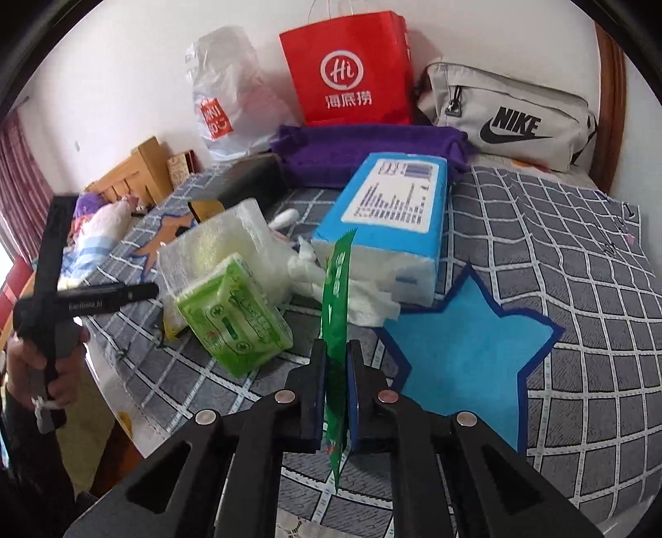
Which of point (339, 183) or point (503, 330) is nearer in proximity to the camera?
point (503, 330)

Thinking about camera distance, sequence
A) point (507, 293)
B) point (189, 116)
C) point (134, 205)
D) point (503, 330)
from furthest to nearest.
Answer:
point (134, 205) → point (189, 116) → point (507, 293) → point (503, 330)

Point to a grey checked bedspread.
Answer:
[578, 257]

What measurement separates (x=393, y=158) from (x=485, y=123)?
25.2 centimetres

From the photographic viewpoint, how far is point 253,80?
1.264 feet

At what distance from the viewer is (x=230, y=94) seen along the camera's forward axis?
37.0 centimetres

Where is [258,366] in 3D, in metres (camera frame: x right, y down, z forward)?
(-0.054, 0.058, 0.164)

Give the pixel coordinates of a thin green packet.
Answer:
[337,315]

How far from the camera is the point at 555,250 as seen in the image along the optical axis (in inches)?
7.25

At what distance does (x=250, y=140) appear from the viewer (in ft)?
1.534

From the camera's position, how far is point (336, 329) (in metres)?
0.111

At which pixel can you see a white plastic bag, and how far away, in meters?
(224, 98), 0.376 meters

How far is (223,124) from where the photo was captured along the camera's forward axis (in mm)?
429

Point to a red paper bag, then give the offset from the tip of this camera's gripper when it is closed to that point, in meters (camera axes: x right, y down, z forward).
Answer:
(348,70), offset (0.020, -0.425, 0.220)

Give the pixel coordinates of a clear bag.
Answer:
[215,243]

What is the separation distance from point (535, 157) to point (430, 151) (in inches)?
8.10

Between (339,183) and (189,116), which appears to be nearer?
(339,183)

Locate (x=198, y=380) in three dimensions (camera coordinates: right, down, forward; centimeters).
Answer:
(-11.4, 8.1, 17.7)

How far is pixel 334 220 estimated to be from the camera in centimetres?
18.5

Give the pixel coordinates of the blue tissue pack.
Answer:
(394,231)

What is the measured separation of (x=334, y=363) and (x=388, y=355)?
6.7cm

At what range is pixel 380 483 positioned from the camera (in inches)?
4.27

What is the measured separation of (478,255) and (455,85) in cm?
34.1
